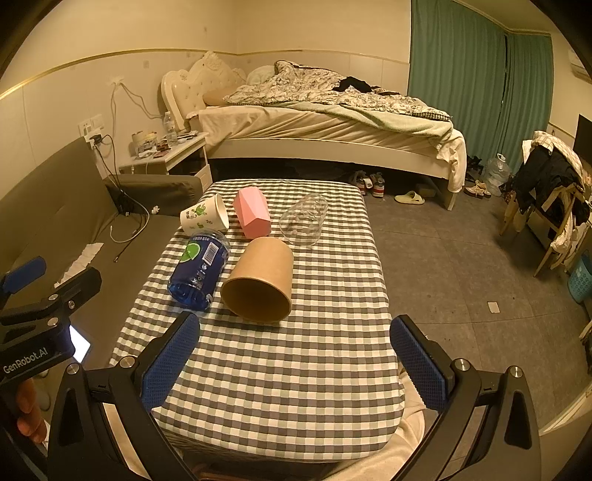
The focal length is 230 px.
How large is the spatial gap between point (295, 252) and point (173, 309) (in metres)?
0.215

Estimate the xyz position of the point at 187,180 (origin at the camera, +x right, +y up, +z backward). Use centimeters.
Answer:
(-41.6, 26.1, -77.5)

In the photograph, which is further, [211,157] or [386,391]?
[211,157]

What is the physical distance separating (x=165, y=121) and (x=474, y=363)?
72.96 inches

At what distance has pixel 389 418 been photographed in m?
0.185

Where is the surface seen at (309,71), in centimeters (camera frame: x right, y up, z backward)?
(11.3, 150.5, -151.2)

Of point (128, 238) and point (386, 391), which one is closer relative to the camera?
point (386, 391)

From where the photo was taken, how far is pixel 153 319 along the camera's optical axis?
27.6 cm

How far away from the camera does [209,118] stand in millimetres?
1268

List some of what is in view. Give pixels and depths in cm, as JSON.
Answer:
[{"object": "brown paper cup", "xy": [259, 278], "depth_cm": 23.7}]

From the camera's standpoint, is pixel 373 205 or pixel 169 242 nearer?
pixel 169 242

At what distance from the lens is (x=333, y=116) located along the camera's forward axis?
1.184 metres

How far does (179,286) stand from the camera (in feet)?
0.859

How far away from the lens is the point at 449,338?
2.400ft

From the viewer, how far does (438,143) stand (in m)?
1.116

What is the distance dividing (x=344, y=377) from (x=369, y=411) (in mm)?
53

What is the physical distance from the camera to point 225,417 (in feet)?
0.623

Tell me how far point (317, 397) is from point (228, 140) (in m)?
1.503
